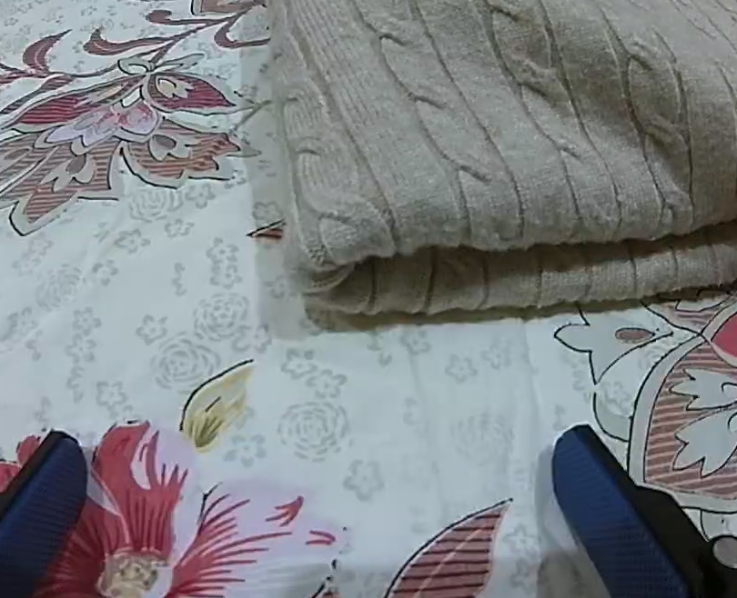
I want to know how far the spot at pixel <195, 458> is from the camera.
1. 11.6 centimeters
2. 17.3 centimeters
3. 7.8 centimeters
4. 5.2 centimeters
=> 1
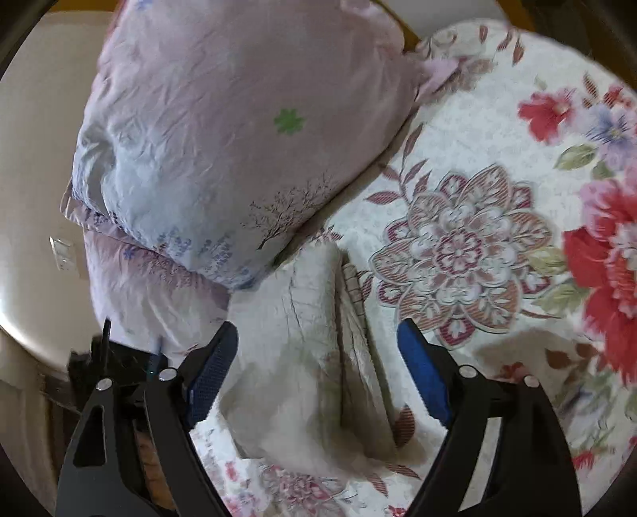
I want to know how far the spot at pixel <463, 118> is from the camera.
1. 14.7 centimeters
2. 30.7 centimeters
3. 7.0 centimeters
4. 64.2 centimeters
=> 1
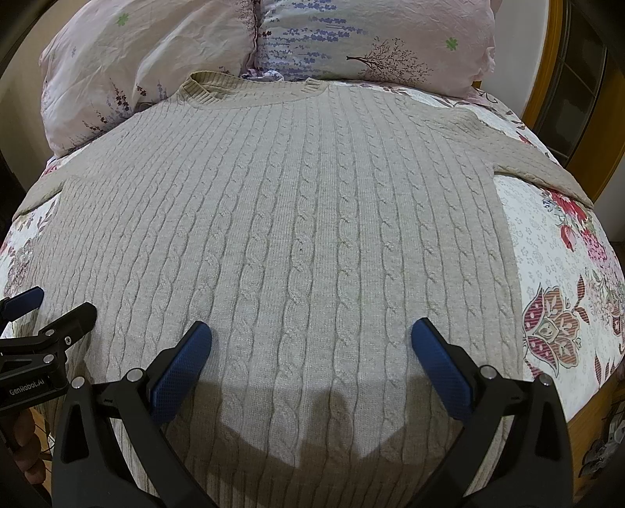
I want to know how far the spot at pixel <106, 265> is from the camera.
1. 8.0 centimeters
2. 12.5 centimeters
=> 2
